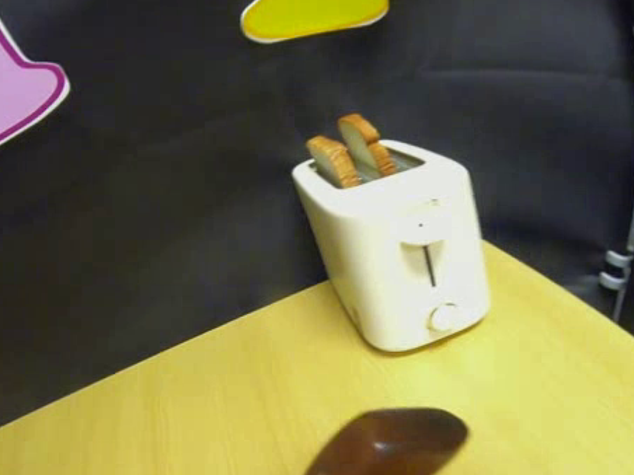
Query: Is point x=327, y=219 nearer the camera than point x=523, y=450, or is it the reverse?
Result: point x=523, y=450
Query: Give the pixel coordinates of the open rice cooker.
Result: not in this picture
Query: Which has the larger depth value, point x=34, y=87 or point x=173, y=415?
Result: point x=173, y=415
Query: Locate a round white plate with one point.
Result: not found
